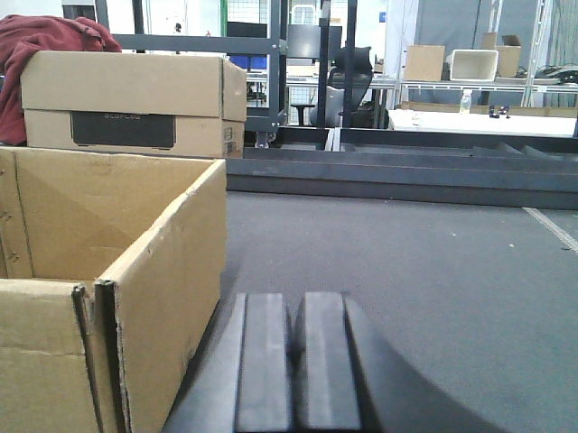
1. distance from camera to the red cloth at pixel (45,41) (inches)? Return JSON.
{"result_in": 40.7}
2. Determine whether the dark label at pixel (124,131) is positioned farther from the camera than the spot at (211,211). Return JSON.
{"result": true}
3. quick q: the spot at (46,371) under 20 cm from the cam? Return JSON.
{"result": false}
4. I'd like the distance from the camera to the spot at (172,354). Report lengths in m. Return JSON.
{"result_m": 0.407}
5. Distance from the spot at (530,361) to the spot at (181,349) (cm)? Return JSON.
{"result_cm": 38.6}
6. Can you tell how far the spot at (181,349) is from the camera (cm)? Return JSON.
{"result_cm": 43.5}
